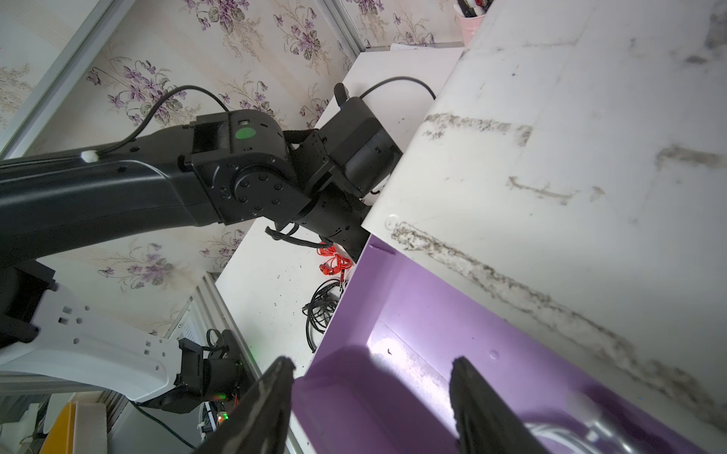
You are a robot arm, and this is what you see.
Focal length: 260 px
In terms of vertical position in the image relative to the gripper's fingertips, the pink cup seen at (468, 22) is further up.
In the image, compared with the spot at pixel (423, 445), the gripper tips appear higher.
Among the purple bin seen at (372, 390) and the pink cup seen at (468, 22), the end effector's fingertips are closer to the purple bin.
